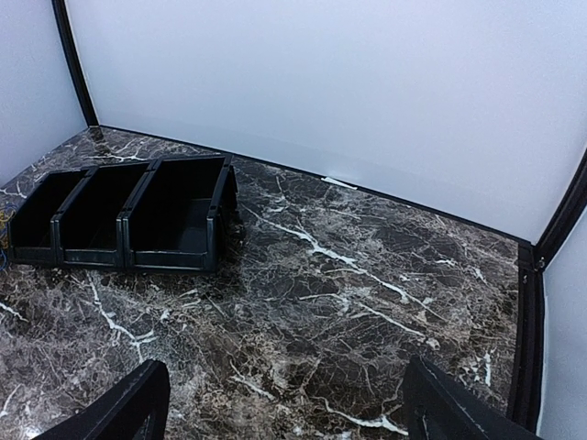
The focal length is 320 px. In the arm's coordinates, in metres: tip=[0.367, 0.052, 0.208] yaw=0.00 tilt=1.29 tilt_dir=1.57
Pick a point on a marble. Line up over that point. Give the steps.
Marble: at (339, 283)
Going straight down, the gripper lands: below the image
Gap right in the image ~ 0.059 m
Gap up in the image ~ 0.188 m
Image right, in the arm's axes = (cos(yaw), sin(yaw)) = (cos(0.00), sin(0.00)) = (1.000, 0.000)
Image up, in the arm's axes = (-sin(yaw), cos(yaw)) = (0.000, 1.000)
Move = gap right * image right + gap up * image up = 0.059 * (1.000, 0.000) + 0.188 * (0.000, 1.000) = (0.059, 0.188) m
New position = tip + move = (0.367, 0.052) + (0.059, 0.188) = (0.426, 0.240) m
Length of the move = sqrt(0.059**2 + 0.188**2) = 0.197 m
Lined up to begin with (within 0.02 m)? 0.197 >= 0.02, so no
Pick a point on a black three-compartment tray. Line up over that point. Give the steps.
Black three-compartment tray: at (160, 214)
Going straight down, the gripper lands: below the image
Gap right in the image ~ -0.191 m
Gap up in the image ~ 0.302 m
Image right, in the arm's axes = (cos(yaw), sin(yaw)) = (cos(0.00), sin(0.00)) = (1.000, 0.000)
Image up, in the arm's axes = (-sin(yaw), cos(yaw)) = (0.000, 1.000)
Move = gap right * image right + gap up * image up = -0.191 * (1.000, 0.000) + 0.302 * (0.000, 1.000) = (-0.191, 0.302) m
New position = tip + move = (0.367, 0.052) + (-0.191, 0.302) = (0.176, 0.354) m
Length of the move = sqrt((-0.191)**2 + 0.302**2) = 0.357 m
Lined up to begin with (within 0.02 m)? 0.357 >= 0.02, so no
